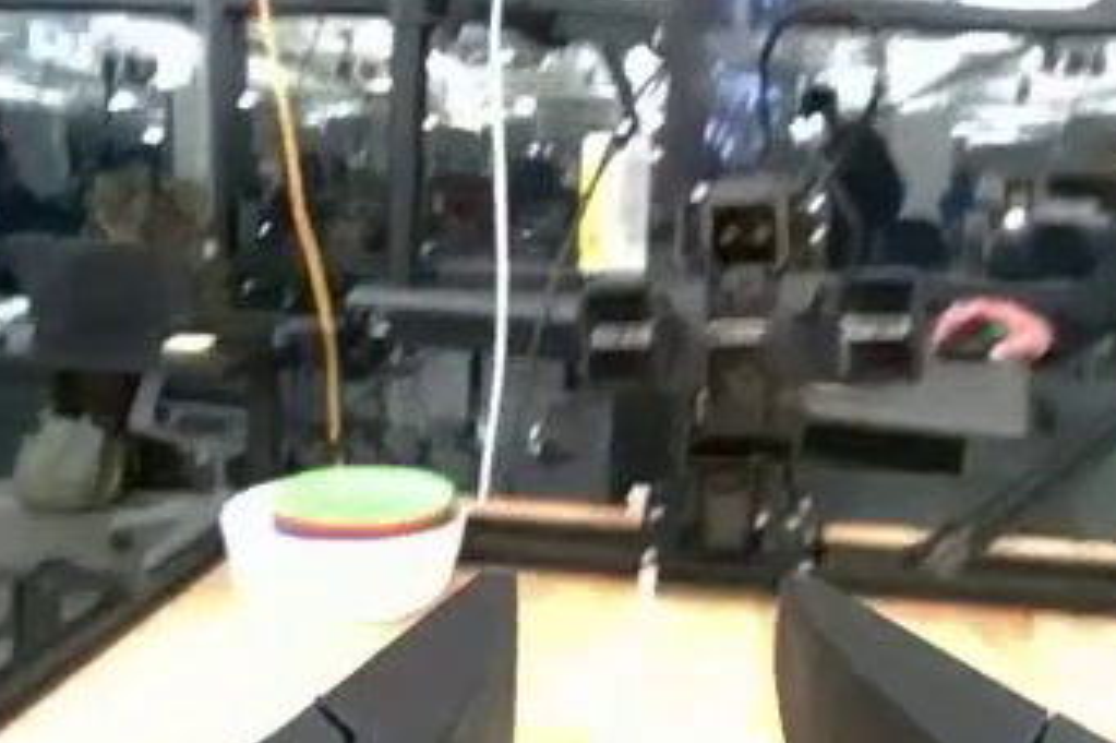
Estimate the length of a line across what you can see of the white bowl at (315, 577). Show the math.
Physical size ≈ 15.5 cm
Opposite edges: (222, 541), (452, 578)
Size in the image = √((452 − 222)² + (578 − 541)²) = 233 px
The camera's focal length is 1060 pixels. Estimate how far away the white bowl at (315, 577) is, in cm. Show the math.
Depth = focal length × physical size / size in the image = 1060 × 15.5 / 233 = 70.5 cm
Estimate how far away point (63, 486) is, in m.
3.387
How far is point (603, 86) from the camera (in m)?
3.369
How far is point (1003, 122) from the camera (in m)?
3.449
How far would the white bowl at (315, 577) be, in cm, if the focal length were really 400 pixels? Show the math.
Depth = focal length × physical size / size in the image = 400 × 15.5 / 233 = 26.6 cm
